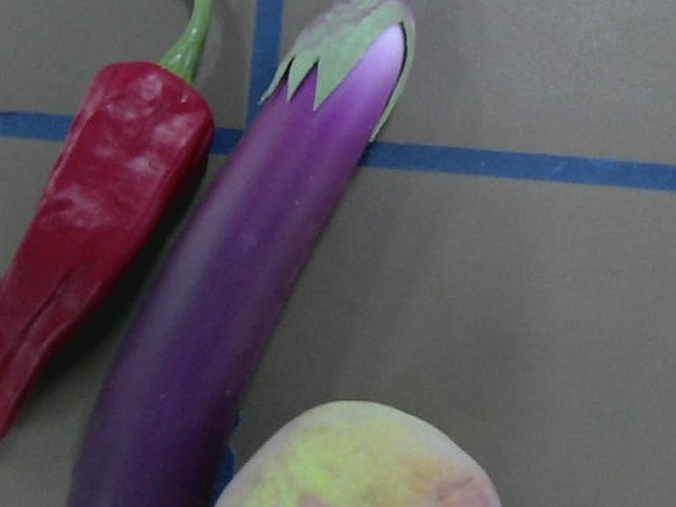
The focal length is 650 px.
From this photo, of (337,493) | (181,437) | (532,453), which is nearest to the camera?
(337,493)

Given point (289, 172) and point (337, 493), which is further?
point (289, 172)

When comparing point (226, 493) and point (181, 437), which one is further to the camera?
point (181, 437)

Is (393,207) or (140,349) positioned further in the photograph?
(393,207)

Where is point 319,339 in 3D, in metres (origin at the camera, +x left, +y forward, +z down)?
(0.006, 0.227, 0.030)

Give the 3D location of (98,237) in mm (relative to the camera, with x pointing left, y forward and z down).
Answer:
(72, 199, -5)

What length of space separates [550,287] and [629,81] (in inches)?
3.28

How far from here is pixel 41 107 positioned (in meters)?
0.241

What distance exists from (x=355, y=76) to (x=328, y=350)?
93 millimetres

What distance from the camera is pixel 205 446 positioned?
0.196 m

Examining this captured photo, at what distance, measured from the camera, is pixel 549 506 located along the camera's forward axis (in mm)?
217

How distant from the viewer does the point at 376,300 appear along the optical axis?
22.8cm

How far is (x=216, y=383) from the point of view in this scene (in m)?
0.195

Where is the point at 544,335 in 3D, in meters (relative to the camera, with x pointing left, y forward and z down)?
(-0.073, 0.224, 0.029)

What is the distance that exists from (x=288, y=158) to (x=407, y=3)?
71 millimetres

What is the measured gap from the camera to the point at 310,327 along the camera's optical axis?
0.227m

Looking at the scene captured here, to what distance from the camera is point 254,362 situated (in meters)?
0.206

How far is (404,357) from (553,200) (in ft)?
0.255

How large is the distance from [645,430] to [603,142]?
0.103 metres

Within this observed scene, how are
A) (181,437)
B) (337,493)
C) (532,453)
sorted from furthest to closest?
(532,453)
(181,437)
(337,493)

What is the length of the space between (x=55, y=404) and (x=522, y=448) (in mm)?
160

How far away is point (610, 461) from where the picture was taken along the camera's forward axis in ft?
0.714

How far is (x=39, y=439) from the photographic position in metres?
0.226
